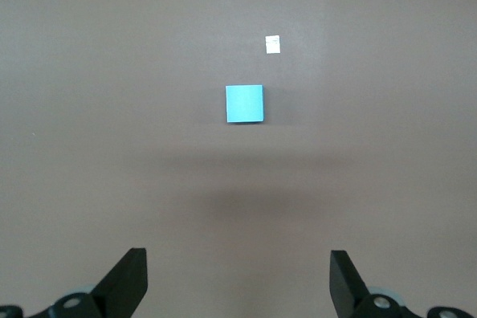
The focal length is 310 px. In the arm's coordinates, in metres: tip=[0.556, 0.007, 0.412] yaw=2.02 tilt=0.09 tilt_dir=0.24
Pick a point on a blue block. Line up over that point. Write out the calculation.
Blue block: pixel (245, 99)
Spot straight below the gripper: (258, 131)
Error right in the image: about -0.020 m
Error up in the image: about 0.063 m
Image right, in the arm's axes = (cos(yaw), sin(yaw)) = (cos(2.02), sin(2.02)) = (-0.434, 0.901)
Image up, in the arm's axes = (-sin(yaw), cos(yaw)) = (-0.901, -0.434)
Move = error right * image right + error up * image up = -0.020 * (-0.434, 0.901) + 0.063 * (-0.901, -0.434) = (-0.048, -0.045) m
New position = tip + move = (0.556, 0.007) + (-0.048, -0.045) = (0.508, -0.038) m
Distance to move = sqrt((-0.048)^2 + (-0.045)^2) = 0.066 m
Lined up before moving (within 0.02 m)? 0.066 >= 0.02, so no
